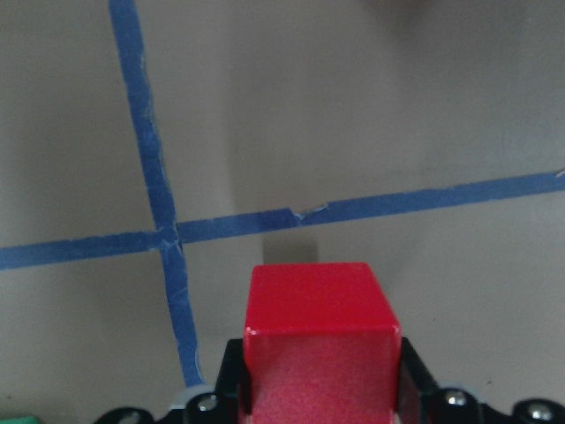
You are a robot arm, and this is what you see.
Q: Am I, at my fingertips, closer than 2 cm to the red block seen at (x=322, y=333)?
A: no
